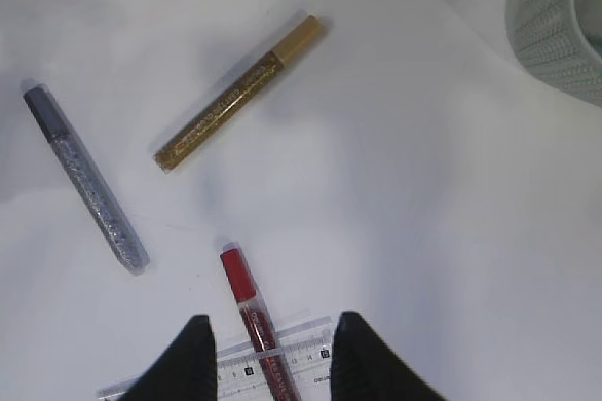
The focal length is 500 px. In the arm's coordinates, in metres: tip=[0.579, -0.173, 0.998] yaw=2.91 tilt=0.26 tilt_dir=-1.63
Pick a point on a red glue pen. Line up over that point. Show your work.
Red glue pen: at (253, 315)
Where the gripper would land: (278, 206)
Error right in the picture ≈ -0.016 m
Error up in the picture ≈ -0.066 m
Picture right, in the arm's axes = (cos(yaw), sin(yaw)) = (cos(2.91), sin(2.91)) = (-0.973, 0.230)
Picture up, in the arm's axes = (-sin(yaw), cos(yaw)) = (-0.230, -0.973)
Move = error right × picture right + error up × picture up = -0.016 × (-0.973, 0.230) + (-0.066) × (-0.230, -0.973) = (0.031, 0.061) m
New position = tip + move = (0.579, -0.173) + (0.031, 0.061) = (0.610, -0.112) m
Length of the move = √(0.031² + 0.061²) = 0.068 m
Lined up before the move (within 0.02 m)? 0.068 ≥ 0.02, so no
